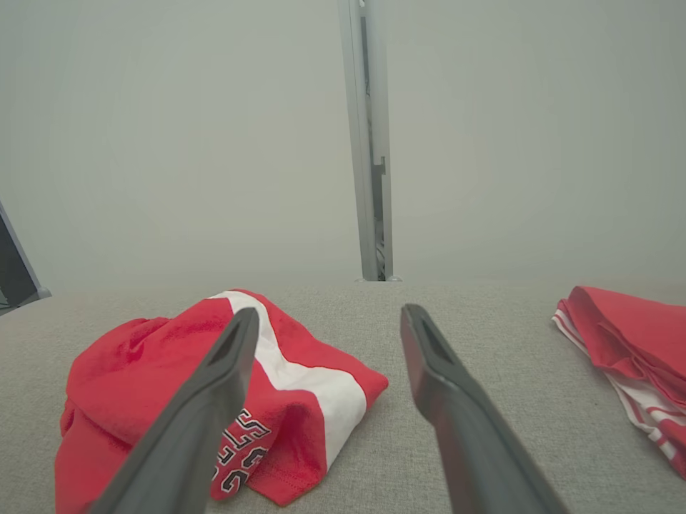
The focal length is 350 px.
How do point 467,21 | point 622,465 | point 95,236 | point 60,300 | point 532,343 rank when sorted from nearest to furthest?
1. point 622,465
2. point 532,343
3. point 60,300
4. point 467,21
5. point 95,236

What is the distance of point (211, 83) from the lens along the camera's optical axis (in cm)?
70.7

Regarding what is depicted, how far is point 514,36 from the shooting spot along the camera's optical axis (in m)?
0.604

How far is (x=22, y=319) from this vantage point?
492 mm

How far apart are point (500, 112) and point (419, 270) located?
329 mm

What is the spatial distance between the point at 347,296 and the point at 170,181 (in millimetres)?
568

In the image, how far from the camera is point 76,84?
2.447 ft

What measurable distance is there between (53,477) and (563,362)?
1.311 feet

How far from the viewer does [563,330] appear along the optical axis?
32.5cm

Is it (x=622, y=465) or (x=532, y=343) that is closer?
(x=622, y=465)

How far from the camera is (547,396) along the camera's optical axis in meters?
0.257

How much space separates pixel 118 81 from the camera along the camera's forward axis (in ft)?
2.396

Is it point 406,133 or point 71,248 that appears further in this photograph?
point 71,248

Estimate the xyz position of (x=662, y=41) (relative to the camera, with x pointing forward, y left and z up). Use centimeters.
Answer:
(56.6, -49.4, 33.3)

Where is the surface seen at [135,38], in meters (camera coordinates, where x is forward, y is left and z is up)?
(0.698, 0.410, 0.432)

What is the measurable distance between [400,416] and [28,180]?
1068 millimetres

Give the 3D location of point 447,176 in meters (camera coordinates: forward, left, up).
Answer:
(0.700, -0.199, 0.153)

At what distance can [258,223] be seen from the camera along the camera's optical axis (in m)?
0.792

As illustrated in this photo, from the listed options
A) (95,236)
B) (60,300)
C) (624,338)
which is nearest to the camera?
(624,338)

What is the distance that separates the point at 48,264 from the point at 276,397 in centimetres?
106.6

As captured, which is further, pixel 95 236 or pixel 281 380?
pixel 95 236

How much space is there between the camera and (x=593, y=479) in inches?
7.74

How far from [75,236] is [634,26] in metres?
1.227
